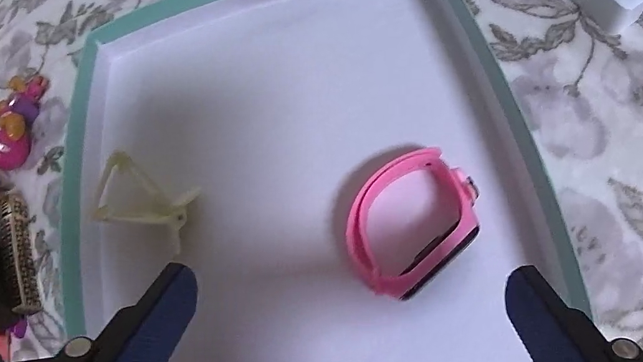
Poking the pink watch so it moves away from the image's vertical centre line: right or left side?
left
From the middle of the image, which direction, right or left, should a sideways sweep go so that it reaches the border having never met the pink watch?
left
